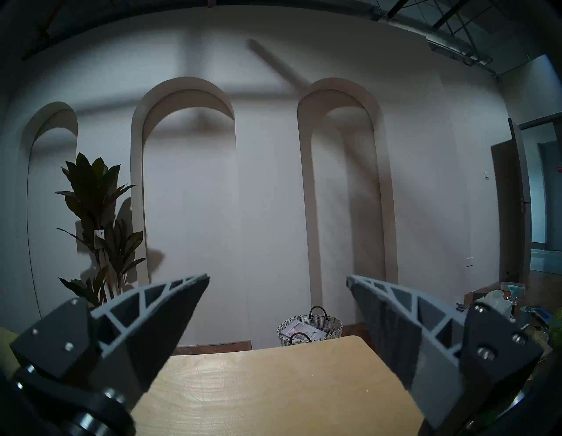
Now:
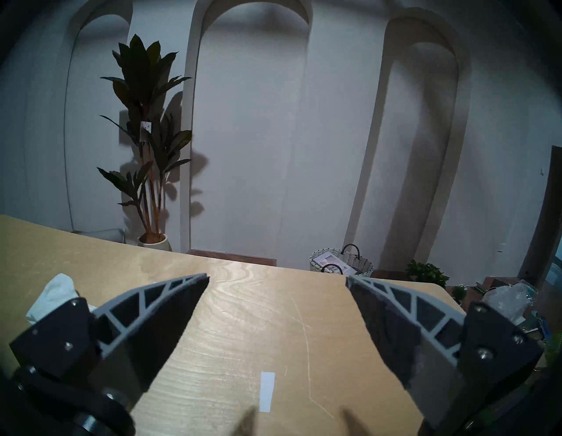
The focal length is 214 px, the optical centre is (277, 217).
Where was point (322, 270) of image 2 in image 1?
[290, 341]
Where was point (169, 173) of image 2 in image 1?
[126, 274]
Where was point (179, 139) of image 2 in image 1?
[132, 241]
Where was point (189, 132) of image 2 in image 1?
[140, 233]
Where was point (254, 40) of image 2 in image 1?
[190, 142]
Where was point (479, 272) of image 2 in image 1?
[456, 293]
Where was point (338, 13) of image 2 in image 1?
[254, 106]
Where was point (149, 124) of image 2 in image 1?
[102, 231]
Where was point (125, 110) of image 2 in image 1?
[79, 221]
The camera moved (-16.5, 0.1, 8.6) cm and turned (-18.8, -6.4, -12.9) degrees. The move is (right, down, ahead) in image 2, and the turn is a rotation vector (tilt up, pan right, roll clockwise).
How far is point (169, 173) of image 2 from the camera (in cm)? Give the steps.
Match in image 1: (126, 274)
Lens distortion: too large to triangulate
Depth by eye ~ 153.0 cm
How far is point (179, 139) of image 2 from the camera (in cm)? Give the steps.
Match in image 1: (132, 241)
Lens distortion: too large to triangulate
Depth by eye ~ 139.7 cm
